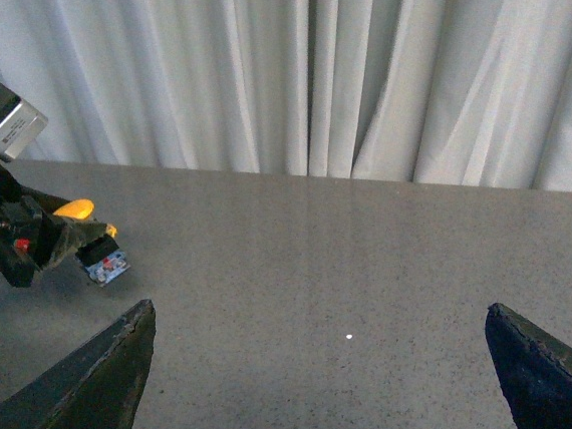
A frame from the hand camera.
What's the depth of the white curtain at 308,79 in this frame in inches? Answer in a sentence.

The white curtain at 308,79 sits about 24 inches away.

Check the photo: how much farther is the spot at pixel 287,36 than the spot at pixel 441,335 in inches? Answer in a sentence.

That's about 7 inches.

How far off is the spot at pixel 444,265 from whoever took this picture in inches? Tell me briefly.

Maybe 19 inches.

